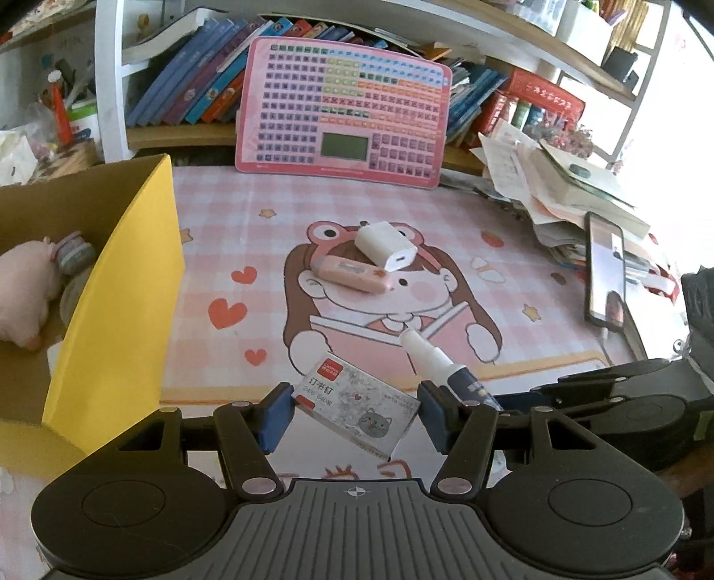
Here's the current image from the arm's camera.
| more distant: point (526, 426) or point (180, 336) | Point (180, 336) |
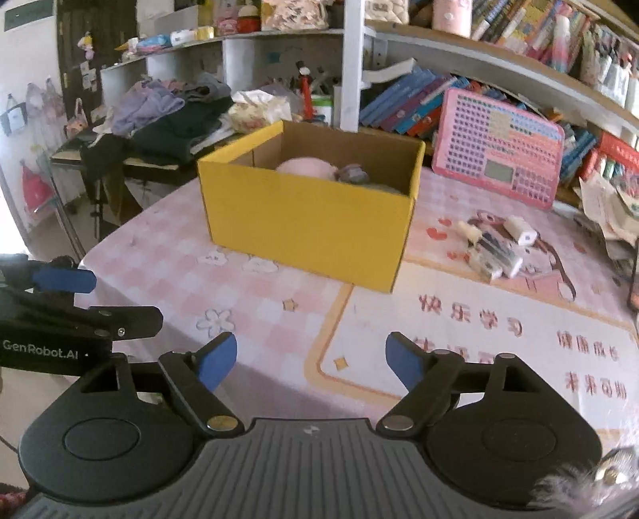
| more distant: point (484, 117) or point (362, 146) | Point (484, 117) |
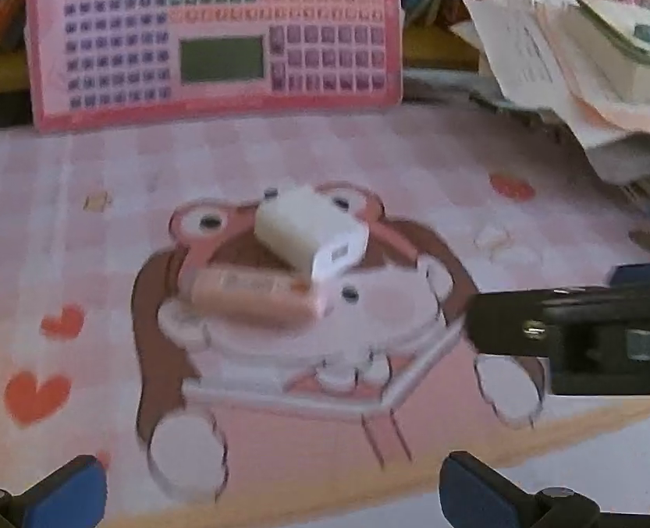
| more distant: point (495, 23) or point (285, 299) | Point (495, 23) |
